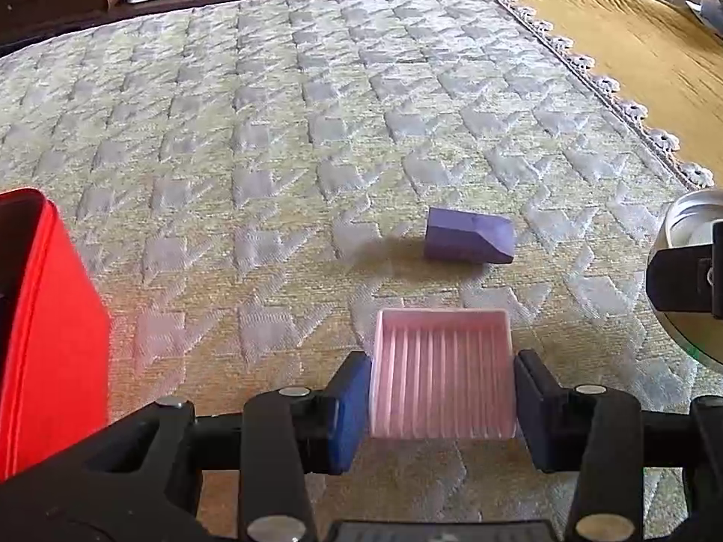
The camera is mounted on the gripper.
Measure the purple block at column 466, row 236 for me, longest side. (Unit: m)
0.037 m
